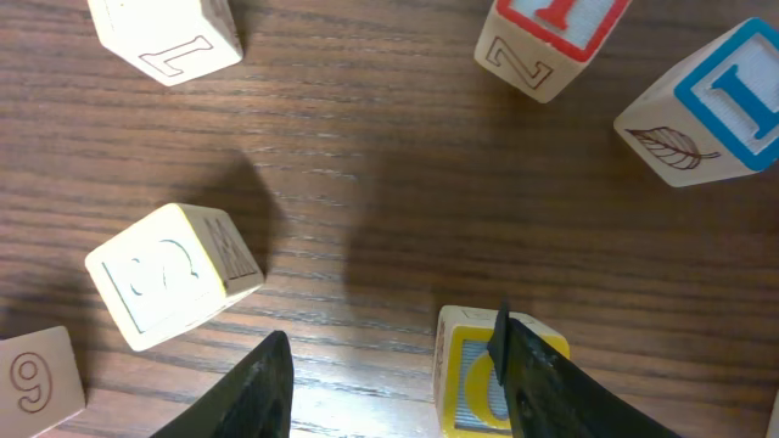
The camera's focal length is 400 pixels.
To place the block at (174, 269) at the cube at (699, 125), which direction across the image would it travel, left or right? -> right
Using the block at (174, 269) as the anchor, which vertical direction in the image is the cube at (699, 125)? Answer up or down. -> up
